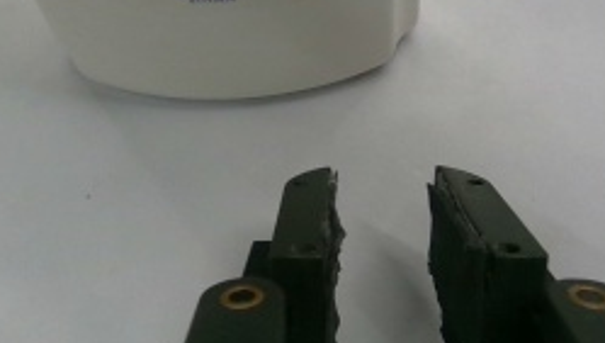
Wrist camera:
- Farther one, the point at (x=326, y=183) or the point at (x=198, y=273)? Use a full sentence.
- From the camera's viewpoint, the farther of the point at (x=326, y=183) and the point at (x=198, y=273) is the point at (x=198, y=273).
- Looking at this photo, what's the depth of the point at (x=205, y=10)? Use a full sentence.
- In camera coordinates, the point at (x=205, y=10) has a depth of 12.6 centimetres.
- Now determine: the point at (x=535, y=278) or the point at (x=358, y=25), which is farther from the camera? Use a full sentence.
- In terms of distance to the camera, between the point at (x=535, y=278) and the point at (x=358, y=25) the larger belongs to the point at (x=358, y=25).
- Estimate the distance that separates the point at (x=326, y=183) and the point at (x=321, y=142). Use a full sentence.
- The straight-line distance between the point at (x=326, y=183) and the point at (x=321, y=142) is 4.7 centimetres.
